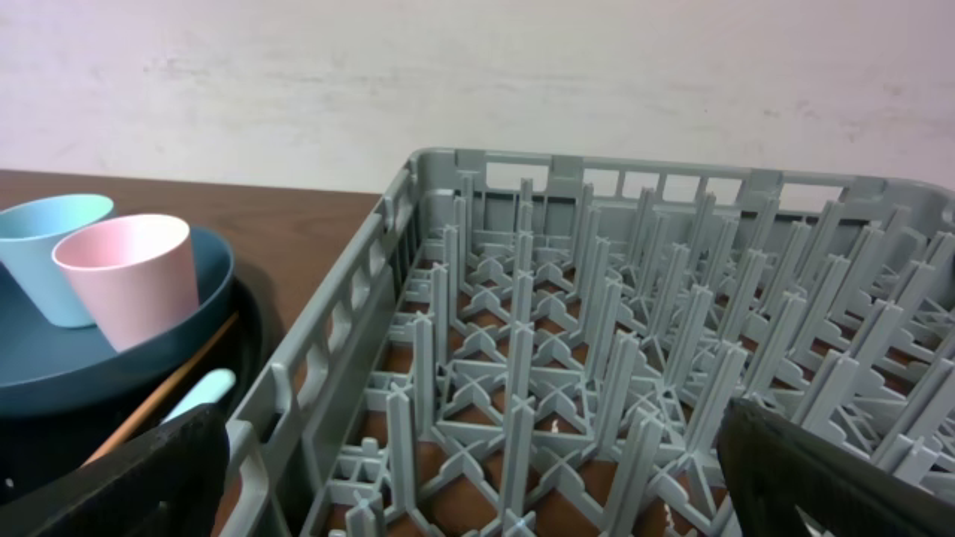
**How far apart are the fingertips and the dark-blue plate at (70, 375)?
[A] 48.5 centimeters
[B] 16.8 centimeters
[C] 28.6 centimeters**
[C] 28.6 centimeters

**To get my fingers lined up with the light-blue cup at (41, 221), which way and how far do I move sideways?
[A] 32.1 centimeters right
[B] 32.1 centimeters left**
[B] 32.1 centimeters left

**Distance the end effector must still advance to draw even with the light-blue cup?
[A] 43.7 centimeters
[B] 26.1 centimeters**
[B] 26.1 centimeters

